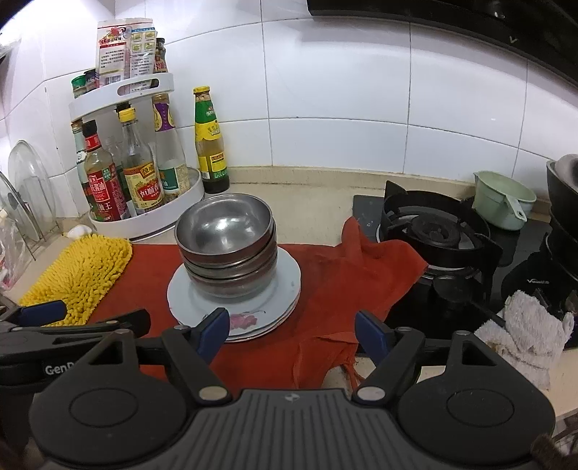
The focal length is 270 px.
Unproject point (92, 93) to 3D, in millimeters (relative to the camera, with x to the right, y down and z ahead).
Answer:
(-353, -280, 316)

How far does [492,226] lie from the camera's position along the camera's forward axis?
1.520 feet

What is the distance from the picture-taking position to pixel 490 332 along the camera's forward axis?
24.7 centimetres

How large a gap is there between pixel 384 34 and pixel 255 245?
53.0cm

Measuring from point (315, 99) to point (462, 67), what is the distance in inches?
14.20

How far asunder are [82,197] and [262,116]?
0.504 meters

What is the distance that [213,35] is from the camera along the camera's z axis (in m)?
0.467

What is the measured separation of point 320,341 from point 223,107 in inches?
22.82

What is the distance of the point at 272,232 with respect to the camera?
0.293 metres

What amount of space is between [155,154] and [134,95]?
0.431 feet

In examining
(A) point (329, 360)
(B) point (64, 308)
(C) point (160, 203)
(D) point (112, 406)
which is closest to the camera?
(D) point (112, 406)

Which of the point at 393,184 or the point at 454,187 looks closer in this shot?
the point at 393,184

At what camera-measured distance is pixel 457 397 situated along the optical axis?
49 mm

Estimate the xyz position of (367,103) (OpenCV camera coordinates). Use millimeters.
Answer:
(168, -329, 519)

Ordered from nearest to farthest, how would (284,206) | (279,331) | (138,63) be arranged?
1. (279,331)
2. (138,63)
3. (284,206)

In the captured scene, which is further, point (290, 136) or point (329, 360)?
point (290, 136)

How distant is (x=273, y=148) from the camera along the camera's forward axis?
630 millimetres

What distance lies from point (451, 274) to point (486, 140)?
418 millimetres

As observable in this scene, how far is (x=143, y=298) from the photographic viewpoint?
1.173 feet

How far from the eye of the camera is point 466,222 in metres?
0.439

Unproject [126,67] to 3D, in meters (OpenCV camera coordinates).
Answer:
(-0.293, -0.327, 0.327)

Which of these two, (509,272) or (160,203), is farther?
(160,203)

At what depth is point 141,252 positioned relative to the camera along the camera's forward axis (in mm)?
455
